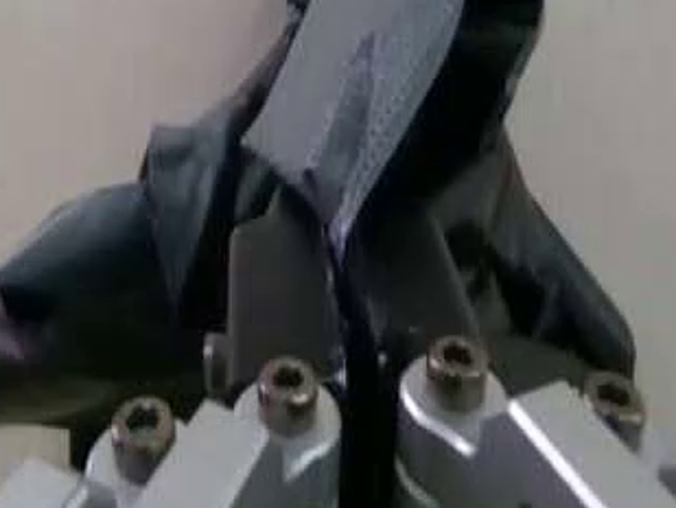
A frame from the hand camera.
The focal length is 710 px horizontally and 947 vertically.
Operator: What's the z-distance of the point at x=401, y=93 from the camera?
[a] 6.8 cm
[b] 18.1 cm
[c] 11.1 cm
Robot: [c]
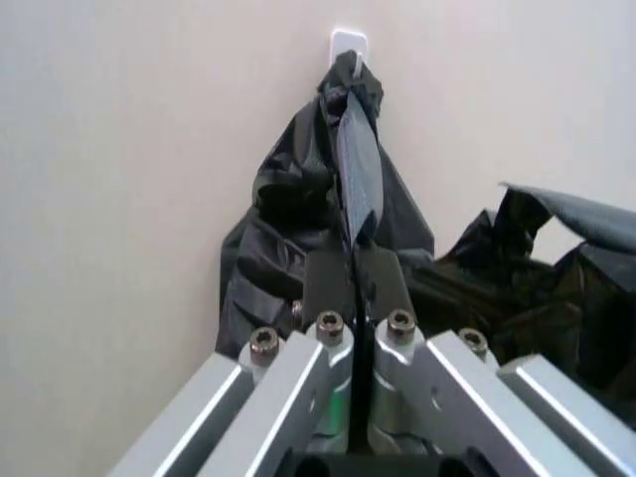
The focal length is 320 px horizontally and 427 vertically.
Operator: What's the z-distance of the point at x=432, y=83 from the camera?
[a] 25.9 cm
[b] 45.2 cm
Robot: [b]
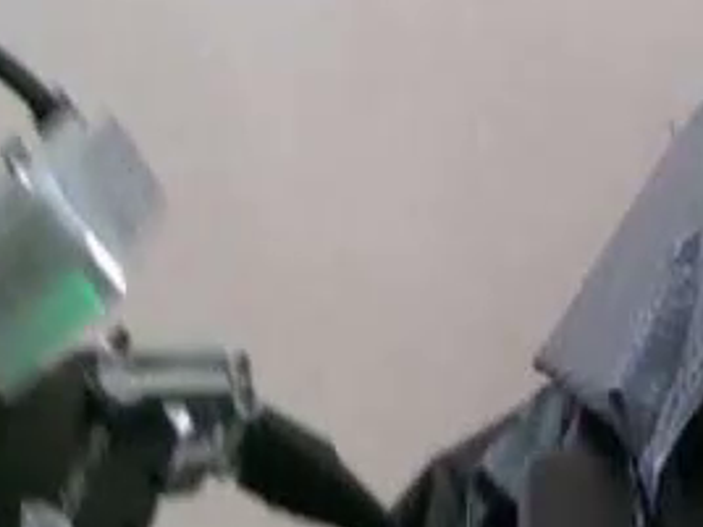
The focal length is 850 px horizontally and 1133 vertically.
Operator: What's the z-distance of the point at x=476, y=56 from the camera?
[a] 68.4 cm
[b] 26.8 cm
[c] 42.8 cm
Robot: [c]
